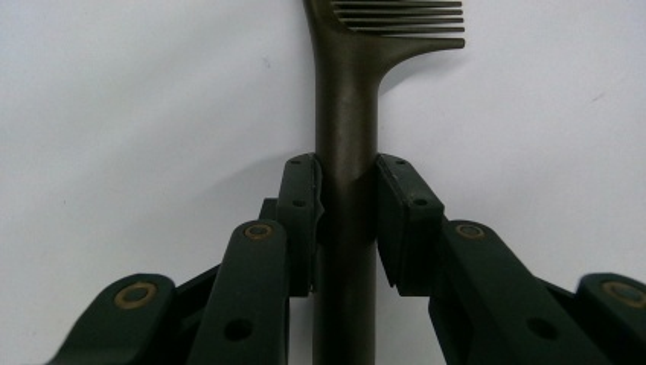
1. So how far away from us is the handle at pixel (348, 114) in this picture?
0.085 meters
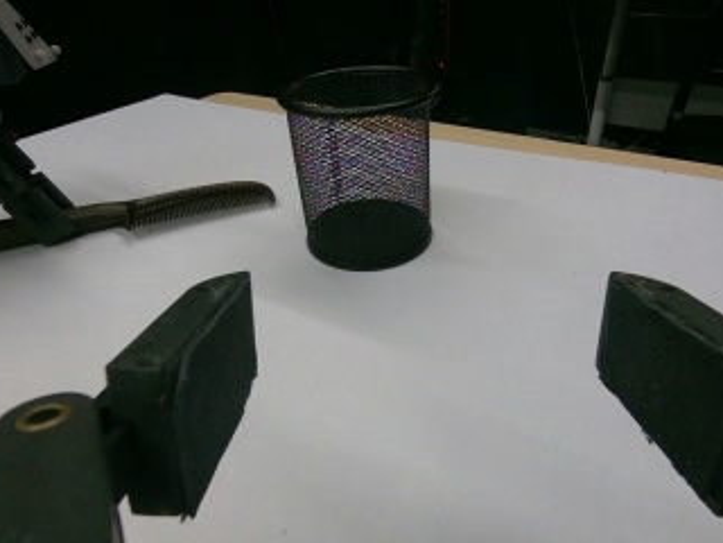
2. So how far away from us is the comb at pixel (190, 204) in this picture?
0.366 meters
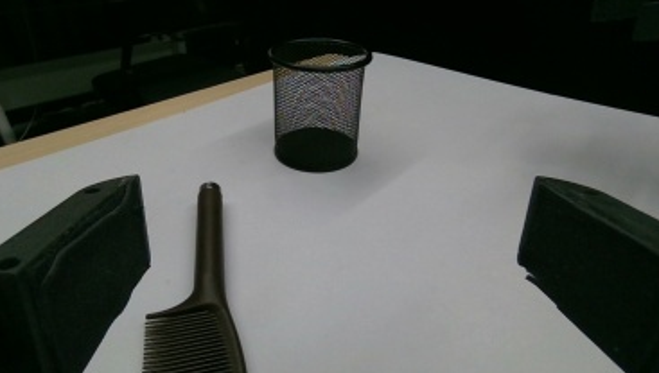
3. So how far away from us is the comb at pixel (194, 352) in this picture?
0.193 meters
